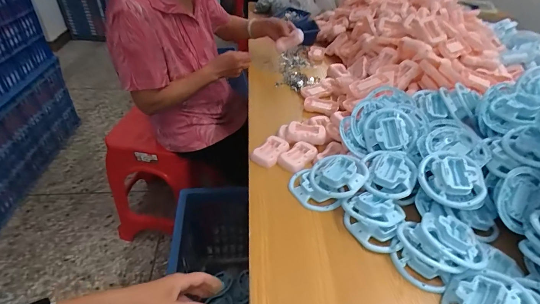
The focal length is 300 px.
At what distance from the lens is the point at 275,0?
4.290 feet

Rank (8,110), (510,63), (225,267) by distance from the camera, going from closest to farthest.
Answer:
1. (510,63)
2. (225,267)
3. (8,110)

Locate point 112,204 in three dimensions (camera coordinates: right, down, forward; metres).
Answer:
(-0.709, 0.237, 1.335)

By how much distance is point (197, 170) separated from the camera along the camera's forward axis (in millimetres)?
1000

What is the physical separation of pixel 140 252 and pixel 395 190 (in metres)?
1.057

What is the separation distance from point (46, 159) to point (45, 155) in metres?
0.022

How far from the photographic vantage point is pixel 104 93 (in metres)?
1.965

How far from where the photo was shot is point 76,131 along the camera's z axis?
1.710 metres

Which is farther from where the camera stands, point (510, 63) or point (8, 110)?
point (8, 110)

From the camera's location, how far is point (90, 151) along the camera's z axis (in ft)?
5.286

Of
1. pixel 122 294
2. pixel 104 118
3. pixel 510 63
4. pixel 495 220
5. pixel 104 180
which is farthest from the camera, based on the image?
pixel 104 118

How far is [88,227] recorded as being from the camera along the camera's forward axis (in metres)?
1.258

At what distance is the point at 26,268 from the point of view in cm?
110.8

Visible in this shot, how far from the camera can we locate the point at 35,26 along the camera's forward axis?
4.343 feet

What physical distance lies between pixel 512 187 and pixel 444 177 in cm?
10.6

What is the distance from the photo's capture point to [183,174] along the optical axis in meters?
1.018

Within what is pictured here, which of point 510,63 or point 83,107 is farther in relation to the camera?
point 83,107

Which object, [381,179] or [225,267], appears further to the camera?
[225,267]

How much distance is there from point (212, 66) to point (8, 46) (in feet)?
3.376

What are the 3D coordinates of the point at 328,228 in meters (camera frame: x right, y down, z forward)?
(0.099, 0.129, 0.500)

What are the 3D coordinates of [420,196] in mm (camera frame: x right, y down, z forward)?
(268, 80, 530)

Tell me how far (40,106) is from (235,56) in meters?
1.181

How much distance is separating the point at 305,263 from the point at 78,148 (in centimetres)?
166.3
